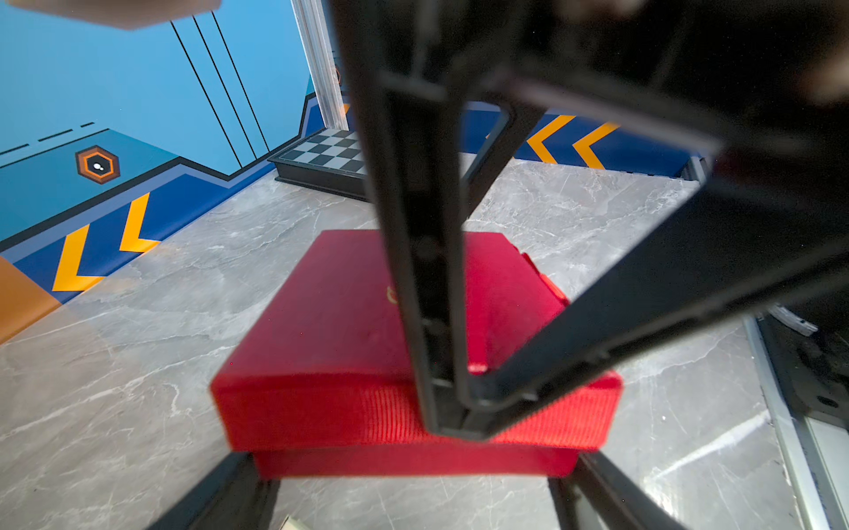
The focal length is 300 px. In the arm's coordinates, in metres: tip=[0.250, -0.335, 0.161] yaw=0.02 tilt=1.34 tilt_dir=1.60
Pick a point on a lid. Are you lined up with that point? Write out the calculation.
Lid: pixel (340, 311)
Spot straight below the gripper: (415, 427)
Error right in the picture ≈ -0.017 m
Error up in the picture ≈ 0.011 m
Picture right, in the arm's axes = (cos(yaw), sin(yaw)) = (cos(0.02), sin(0.02)) = (1.000, 0.020)
Picture up, in the arm's axes = (-sin(yaw), cos(yaw)) = (-0.020, 1.000)
Move = error right · picture right + error up · picture up = -0.017 · (1.000, 0.020) + 0.011 · (-0.020, 1.000) = (-0.017, 0.011) m
Goal = tip + move = (0.250, -0.335) + (-0.017, 0.011) = (0.233, -0.324) m
Distance to move = √((-0.017)² + 0.011²) = 0.02025 m
Lined up (within 0.02 m)? 0.02025 ≥ 0.02, so no
